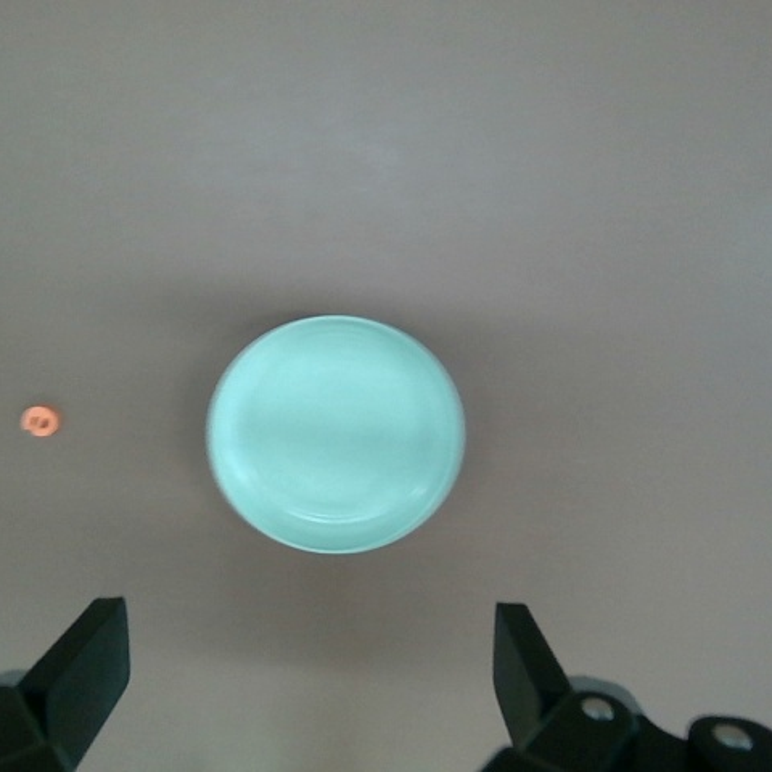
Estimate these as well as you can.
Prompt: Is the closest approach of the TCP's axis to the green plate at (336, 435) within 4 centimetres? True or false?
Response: true

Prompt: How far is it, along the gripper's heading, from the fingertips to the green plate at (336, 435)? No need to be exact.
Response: roughly 14 inches

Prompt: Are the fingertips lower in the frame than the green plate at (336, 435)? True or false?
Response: true

